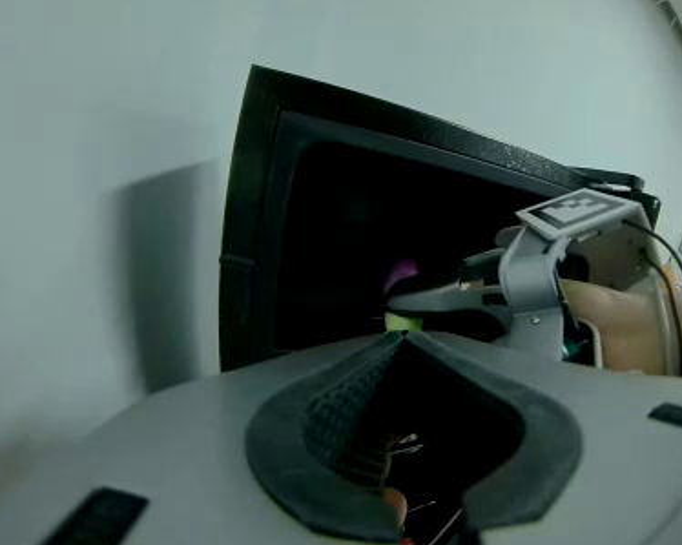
How much depth separates the spot at pixel (414, 148) from the spot at pixel (538, 88) (cm)?
Answer:
Just about 53.2 cm.
Can you tell how much farther the camera is from the spot at pixel (615, 24) than from the spot at pixel (447, 143) (cm)?
Answer:
The spot at pixel (615, 24) sits 41.5 cm further back.
At what distance from the camera does the spot at pixel (619, 188) appear (cm)?
Answer:
Roughly 19.0 cm from the viewpoint.
